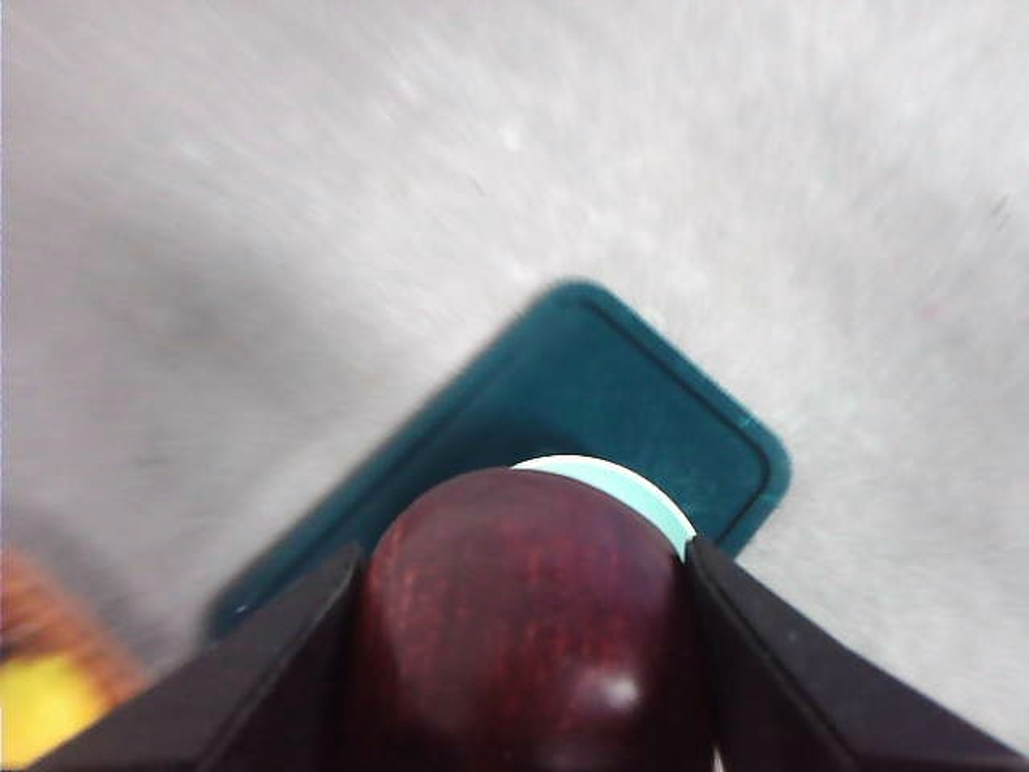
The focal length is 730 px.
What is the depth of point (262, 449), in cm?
35.5
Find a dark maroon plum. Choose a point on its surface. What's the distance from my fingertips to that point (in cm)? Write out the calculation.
Where the fingertips would meet: at (532, 562), depth ≈ 12.3 cm
Dark maroon plum: at (532, 629), depth ≈ 8.8 cm
Ahead = object depth − fingertip depth = 8.8 − 12.3 = -3.5 cm
Right of the fingertips ≈ 0.0 cm
Down from the fingertips ≈ 0.0 cm
Straight-line distance = √(ahead² + right² + down²) = √((-3.5)² + 0.0² + 0.0²) = 3.5 cm
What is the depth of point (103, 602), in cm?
32.4
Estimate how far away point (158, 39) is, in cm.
42.0
